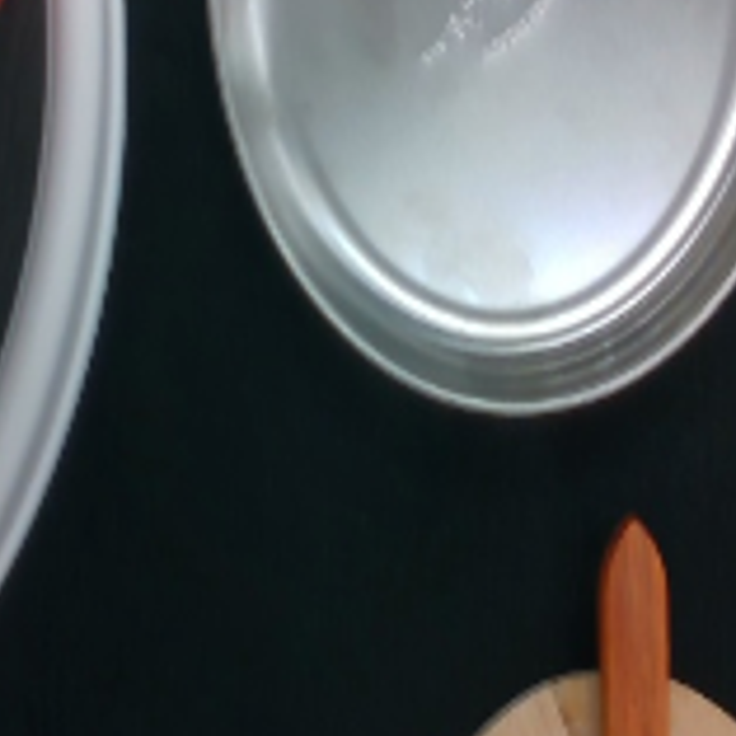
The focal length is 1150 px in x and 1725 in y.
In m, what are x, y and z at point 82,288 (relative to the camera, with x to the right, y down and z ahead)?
(-0.074, -0.014, 0.297)

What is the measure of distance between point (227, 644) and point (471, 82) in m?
0.125

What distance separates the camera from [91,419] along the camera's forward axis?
318mm

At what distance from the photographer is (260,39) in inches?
12.67

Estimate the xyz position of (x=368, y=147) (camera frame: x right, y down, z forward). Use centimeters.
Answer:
(0.0, -4.1, 32.3)

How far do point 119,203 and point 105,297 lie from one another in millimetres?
18

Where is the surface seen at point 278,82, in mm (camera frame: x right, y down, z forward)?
(-25, -54, 322)

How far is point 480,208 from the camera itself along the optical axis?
1.063 feet

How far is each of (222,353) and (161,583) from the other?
1.80 inches

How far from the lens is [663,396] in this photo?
326 mm

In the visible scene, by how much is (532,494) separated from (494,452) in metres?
0.013

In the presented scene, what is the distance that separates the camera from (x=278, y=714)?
31.8 cm

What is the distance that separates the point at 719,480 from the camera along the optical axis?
326 mm

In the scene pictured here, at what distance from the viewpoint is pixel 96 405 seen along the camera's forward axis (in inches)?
12.51

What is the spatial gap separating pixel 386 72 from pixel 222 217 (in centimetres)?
5.4

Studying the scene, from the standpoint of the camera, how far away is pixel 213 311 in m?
0.320

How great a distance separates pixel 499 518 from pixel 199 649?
8.7cm

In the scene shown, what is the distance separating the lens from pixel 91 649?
316 millimetres
